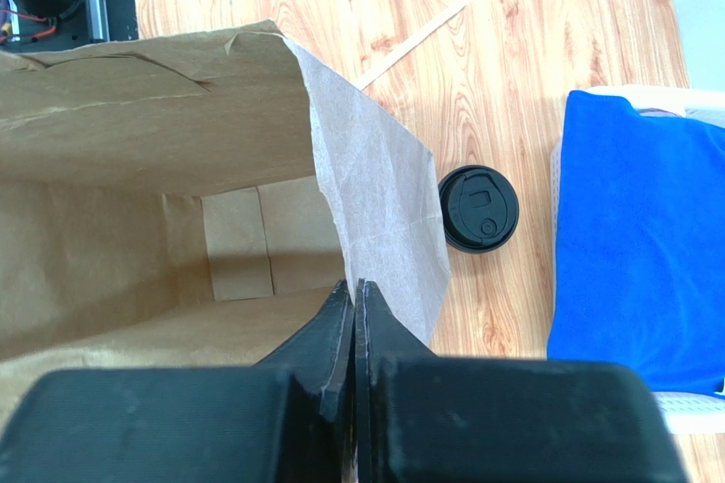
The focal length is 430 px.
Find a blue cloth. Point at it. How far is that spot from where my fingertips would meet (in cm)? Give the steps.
Where the fingertips would meet: at (353, 289), depth ≈ 14.9 cm
Blue cloth: at (656, 231), depth ≈ 40.6 cm
Forward = object depth - fingertip depth = 40.6 - 14.9 = 25.7 cm
Right of the fingertips ≈ 28.6 cm
Down from the fingertips ≈ -2.5 cm
Distance = √(forward² + right² + down²) = √(25.7² + 28.6² + (-2.5)²) = 38.5 cm
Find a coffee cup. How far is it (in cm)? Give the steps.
Pixel: (476, 208)
Opposite edges: (474, 165), (486, 252)
Span in pixels = √((486 - 474)² + (252 - 165)²) = 88 px
True span ≈ 8.6 cm
Depth = focal length · true span / span in pixels = 430 · 8.6 / 88 = 42.0 cm
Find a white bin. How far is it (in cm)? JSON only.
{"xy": [707, 410], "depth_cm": 44.5}
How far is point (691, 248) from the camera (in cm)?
42.1
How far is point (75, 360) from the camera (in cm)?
25.0
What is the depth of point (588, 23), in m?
0.574
